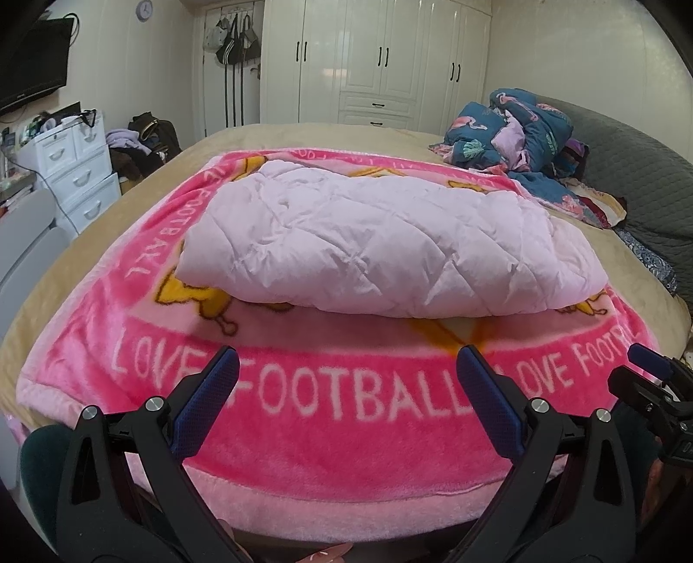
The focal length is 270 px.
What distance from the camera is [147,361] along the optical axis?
7.91 inches

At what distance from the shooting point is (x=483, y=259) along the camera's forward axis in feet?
0.83

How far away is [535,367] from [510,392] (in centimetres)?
24.8

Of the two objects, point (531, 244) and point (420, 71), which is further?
point (420, 71)

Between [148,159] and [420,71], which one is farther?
[420,71]

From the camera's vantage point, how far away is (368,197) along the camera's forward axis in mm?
295

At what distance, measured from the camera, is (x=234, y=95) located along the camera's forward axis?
2509 mm

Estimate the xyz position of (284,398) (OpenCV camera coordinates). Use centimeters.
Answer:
(-5.3, 10.6, 20.9)

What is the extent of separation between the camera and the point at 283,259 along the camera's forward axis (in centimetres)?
22.5

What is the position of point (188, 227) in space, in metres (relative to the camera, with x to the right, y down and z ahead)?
(-0.282, -0.086, 0.410)

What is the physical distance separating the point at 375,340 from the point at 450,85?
3.04 metres

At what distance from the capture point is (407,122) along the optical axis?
8.066ft

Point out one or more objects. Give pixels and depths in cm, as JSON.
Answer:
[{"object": "pink football blanket", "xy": [347, 412], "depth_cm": 20.6}]

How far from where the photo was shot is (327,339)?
0.867 feet

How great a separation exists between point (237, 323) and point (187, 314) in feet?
0.22

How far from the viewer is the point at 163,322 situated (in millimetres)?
247

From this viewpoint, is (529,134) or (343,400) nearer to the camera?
(343,400)

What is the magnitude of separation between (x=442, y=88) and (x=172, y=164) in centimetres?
271.0
